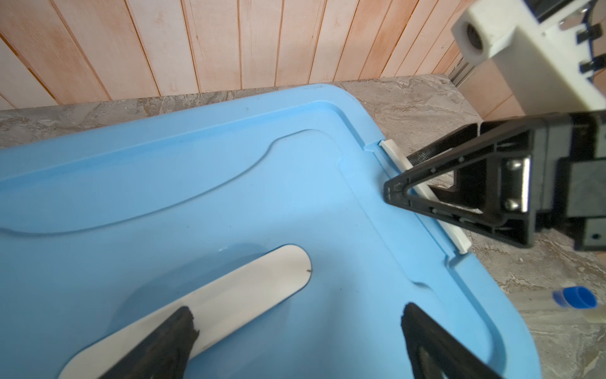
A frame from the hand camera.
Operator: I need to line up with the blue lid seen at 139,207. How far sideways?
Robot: left 8.6 cm
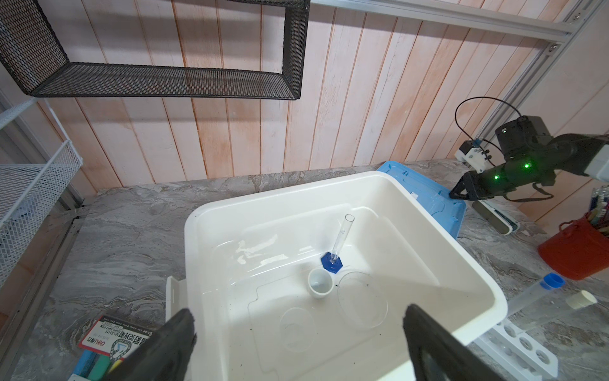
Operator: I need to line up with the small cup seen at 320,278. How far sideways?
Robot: right 4.3 cm
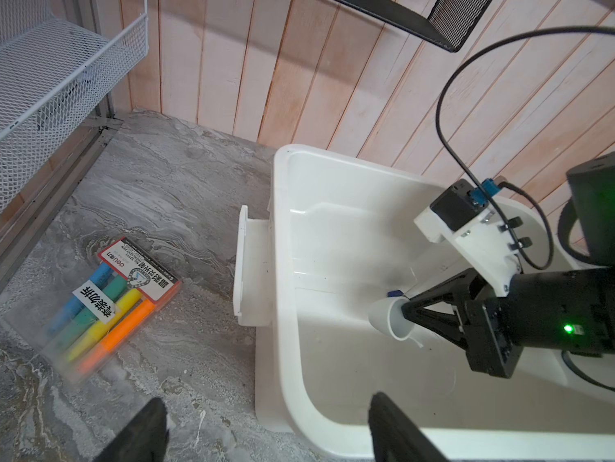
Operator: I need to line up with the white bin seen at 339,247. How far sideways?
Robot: right 10.0 cm
